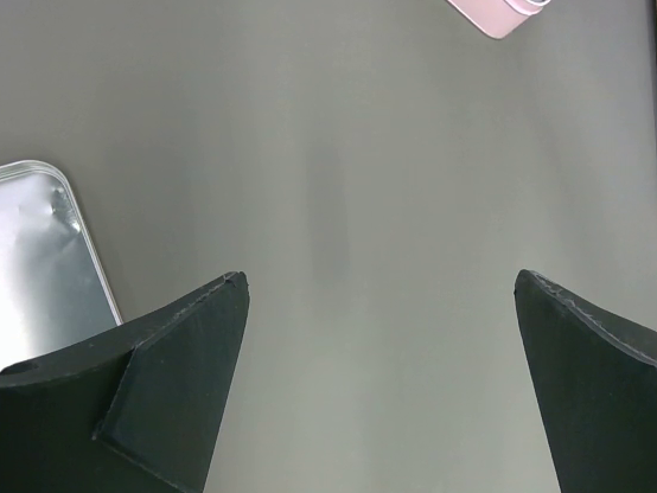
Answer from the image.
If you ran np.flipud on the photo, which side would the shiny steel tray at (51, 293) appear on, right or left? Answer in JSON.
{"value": "left"}
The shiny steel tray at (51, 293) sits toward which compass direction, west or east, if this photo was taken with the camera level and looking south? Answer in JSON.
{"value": "east"}
